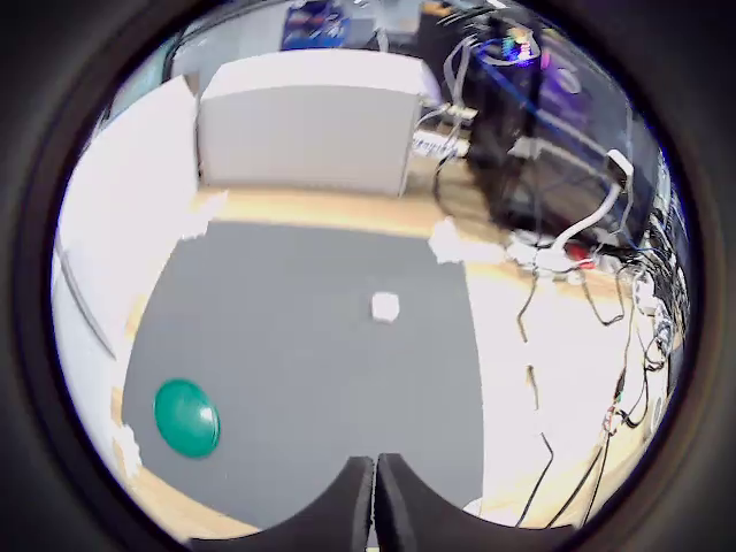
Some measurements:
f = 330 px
how about the spot at (x=315, y=92), is it farther than 7 in from the camera
A. Yes
B. No
Answer: A.
How far is the spot at (x=472, y=480) from where the picture was taken?
A. 4.9 in
B. 2.7 in
C. 1.5 in
D. 8.7 in
Answer: D.
How far is the spot at (x=296, y=197) from me, looking through this camera?
A. 33.8 in
B. 9.9 in
C. 18.3 in
D. 5.4 in
Answer: C.
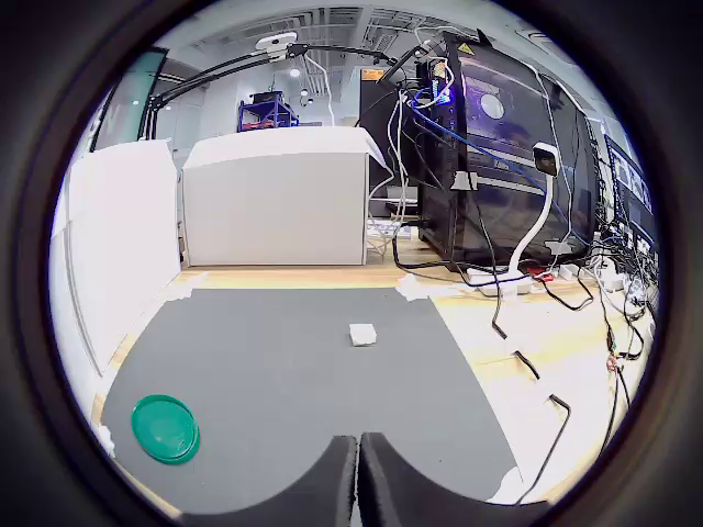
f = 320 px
how about the spot at (x=179, y=427), is it farther than 4.7 in from the camera
A. Yes
B. No
Answer: A.
How far is the spot at (x=133, y=366) from where the picture was taken?
A. 18.1 in
B. 9.1 in
C. 4.6 in
Answer: B.
How far is the spot at (x=522, y=312) from me, looking through this camera?
A. 48.4 in
B. 88.3 in
C. 26.6 in
D. 14.6 in
Answer: D.
